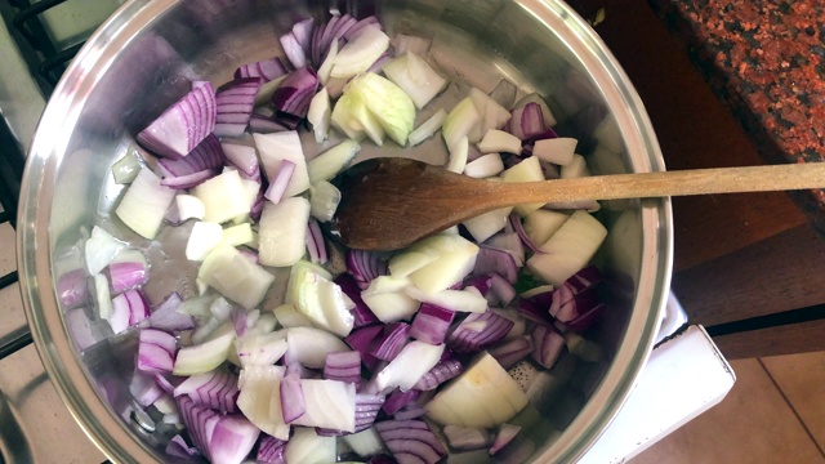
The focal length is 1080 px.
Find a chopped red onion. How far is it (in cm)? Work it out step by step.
Pixel: (182, 124)
Edges: (151, 151), (214, 96)
Span in the image = √((214 - 151)² + (151 - 96)²) = 84 px
True span ≈ 3.1 cm
Depth = focal length × true span / span in the image = 1080 × 3.1 / 84 = 39.9 cm
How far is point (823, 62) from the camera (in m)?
0.34
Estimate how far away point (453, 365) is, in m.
0.39
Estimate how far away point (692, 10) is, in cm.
35.2
